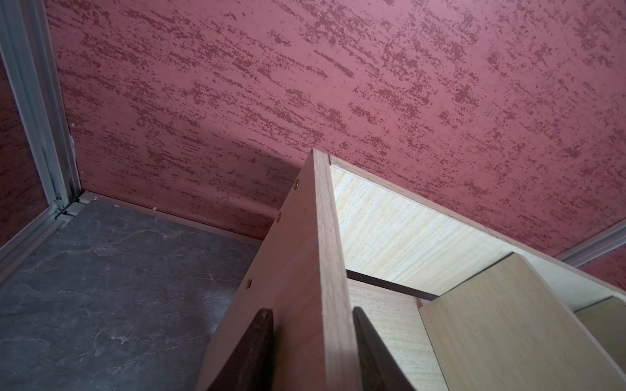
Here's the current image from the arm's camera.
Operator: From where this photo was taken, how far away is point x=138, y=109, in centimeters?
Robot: About 34.5 centimeters.
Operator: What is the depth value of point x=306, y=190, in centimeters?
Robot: About 11.9 centimeters.
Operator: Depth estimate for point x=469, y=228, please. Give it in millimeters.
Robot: About 169 millimeters.
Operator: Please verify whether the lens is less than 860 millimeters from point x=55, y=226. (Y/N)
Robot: Y.
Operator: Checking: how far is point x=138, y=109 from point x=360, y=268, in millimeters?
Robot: About 397 millimeters.
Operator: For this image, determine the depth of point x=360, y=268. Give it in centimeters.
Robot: About 19.5 centimeters.
